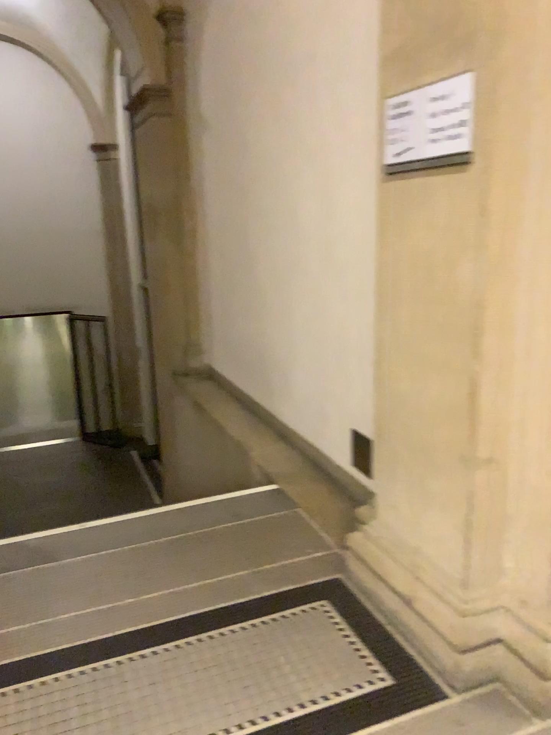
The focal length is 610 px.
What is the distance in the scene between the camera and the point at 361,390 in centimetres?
292

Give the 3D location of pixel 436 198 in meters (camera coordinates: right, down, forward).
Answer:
(0.48, -0.50, 1.82)

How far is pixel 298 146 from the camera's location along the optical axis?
3326mm

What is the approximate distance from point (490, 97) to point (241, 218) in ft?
9.36

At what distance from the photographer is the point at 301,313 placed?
140 inches

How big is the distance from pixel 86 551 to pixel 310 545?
3.33 feet

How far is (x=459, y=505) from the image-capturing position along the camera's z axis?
75.8 inches

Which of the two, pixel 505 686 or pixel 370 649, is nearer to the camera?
pixel 505 686

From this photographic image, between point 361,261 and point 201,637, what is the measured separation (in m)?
1.72

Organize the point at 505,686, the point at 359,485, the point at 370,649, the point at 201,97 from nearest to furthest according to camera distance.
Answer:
the point at 505,686 < the point at 370,649 < the point at 359,485 < the point at 201,97

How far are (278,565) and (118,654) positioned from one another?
2.48 feet

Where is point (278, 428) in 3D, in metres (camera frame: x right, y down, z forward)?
(0.01, 0.43, 4.20)

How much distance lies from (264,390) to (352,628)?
2.28 meters

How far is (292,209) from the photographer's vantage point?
3.50 m

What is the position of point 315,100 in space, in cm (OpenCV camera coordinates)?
(20, -133, 307)

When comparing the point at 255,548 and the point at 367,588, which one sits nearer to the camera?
the point at 367,588

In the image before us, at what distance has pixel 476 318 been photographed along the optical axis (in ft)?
5.74

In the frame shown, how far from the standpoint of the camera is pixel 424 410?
2012mm

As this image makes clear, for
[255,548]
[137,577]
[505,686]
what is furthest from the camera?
[255,548]

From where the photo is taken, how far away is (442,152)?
1757 mm

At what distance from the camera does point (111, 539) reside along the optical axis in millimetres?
2859

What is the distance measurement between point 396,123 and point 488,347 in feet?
2.53

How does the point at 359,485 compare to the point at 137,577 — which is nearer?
the point at 137,577
